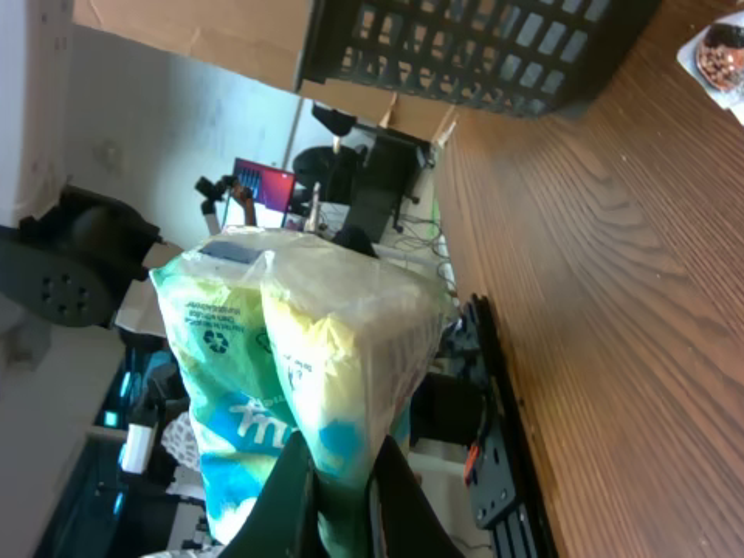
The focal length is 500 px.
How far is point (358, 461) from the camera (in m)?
0.08
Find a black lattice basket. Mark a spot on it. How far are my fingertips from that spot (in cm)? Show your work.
Where the fingertips would meet: pixel (358, 461), depth ≈ 9.5 cm
Black lattice basket: pixel (513, 56), depth ≈ 46.1 cm
Forward = object depth - fingertip depth = 46.1 - 9.5 = 36.6 cm
Right of the fingertips ≈ 14.2 cm
Down from the fingertips ≈ -23.8 cm
Distance = √(forward² + right² + down²) = √(36.6² + 14.2² + (-23.8)²) = 45.9 cm
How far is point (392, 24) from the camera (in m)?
0.43
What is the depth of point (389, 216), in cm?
313.0
